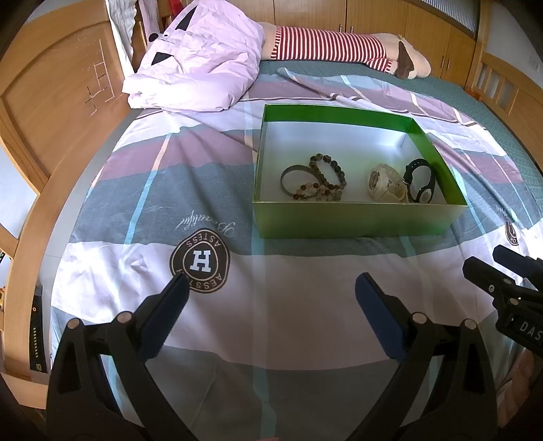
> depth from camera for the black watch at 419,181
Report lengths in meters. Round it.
around 0.28 m
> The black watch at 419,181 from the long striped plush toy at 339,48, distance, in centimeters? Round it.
around 78 cm
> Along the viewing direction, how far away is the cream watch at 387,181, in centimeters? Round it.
around 25 cm
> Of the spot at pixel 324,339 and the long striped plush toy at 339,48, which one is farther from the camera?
the long striped plush toy at 339,48
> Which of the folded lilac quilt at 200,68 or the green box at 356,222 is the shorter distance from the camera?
the green box
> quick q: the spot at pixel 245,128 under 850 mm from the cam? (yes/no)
yes
